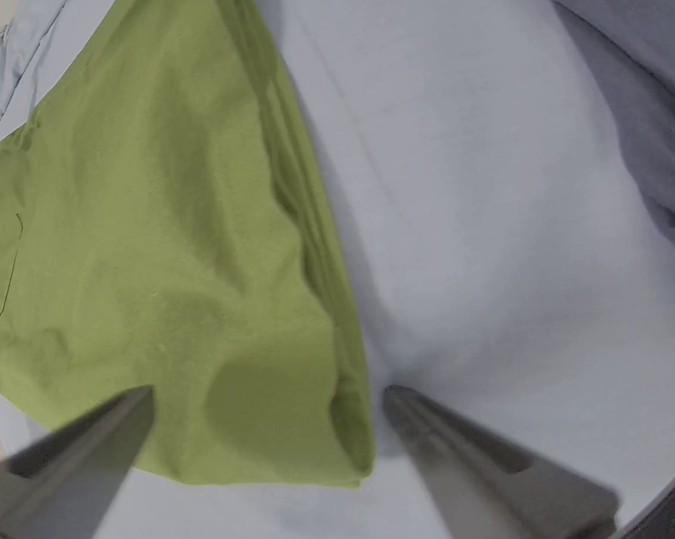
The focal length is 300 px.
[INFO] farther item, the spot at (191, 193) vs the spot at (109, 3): The spot at (109, 3)
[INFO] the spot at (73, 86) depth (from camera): 0.14 metres
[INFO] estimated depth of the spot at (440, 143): 0.08 metres
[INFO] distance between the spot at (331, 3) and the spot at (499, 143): 0.08 metres
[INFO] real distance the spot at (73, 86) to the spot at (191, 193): 0.18 metres
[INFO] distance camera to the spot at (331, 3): 0.09 metres
